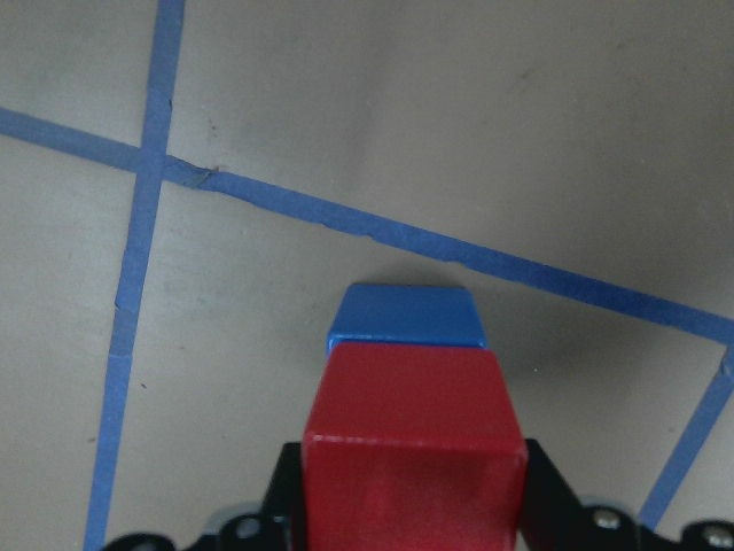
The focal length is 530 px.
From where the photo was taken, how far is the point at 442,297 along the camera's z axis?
7.67 inches

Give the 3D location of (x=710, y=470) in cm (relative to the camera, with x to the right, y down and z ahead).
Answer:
(14.1, 8.1, 22.0)

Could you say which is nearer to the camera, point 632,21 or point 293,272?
point 632,21

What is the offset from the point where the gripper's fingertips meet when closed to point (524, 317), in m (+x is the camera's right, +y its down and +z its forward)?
(0.048, -0.041, 0.047)

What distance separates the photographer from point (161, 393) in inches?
9.08

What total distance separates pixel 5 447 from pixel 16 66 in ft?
0.557

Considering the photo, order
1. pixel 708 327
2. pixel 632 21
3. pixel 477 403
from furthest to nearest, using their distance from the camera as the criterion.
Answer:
1. pixel 708 327
2. pixel 632 21
3. pixel 477 403

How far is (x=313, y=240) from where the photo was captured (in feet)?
0.672

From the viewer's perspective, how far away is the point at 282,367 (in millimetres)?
222

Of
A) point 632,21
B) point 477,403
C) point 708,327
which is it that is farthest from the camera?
point 708,327

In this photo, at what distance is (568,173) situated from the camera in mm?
190

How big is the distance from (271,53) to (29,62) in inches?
3.56

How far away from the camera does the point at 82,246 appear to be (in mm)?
213

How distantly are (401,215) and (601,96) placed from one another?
0.079m

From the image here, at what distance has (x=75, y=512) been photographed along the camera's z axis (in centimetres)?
25.4

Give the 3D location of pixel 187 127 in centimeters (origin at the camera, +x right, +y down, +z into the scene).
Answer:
(-6.7, -5.4, 19.6)

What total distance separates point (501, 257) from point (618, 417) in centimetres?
8.4

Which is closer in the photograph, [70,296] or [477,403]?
[477,403]

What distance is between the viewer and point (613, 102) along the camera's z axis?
18.2cm

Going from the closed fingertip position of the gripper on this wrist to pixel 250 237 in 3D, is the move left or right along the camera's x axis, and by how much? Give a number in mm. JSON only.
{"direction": "left", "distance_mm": 58}

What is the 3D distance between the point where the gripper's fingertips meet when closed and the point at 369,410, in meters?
0.041

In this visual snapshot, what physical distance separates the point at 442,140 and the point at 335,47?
4.9cm

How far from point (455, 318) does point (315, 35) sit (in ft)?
0.354

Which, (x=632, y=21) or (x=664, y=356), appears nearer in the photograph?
(x=632, y=21)

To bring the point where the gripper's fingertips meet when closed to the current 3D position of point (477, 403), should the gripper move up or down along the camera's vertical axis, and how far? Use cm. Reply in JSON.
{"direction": "up", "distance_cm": 2.6}

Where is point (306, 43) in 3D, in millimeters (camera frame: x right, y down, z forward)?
(-22, -80, 184)

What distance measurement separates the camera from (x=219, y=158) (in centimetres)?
19.9
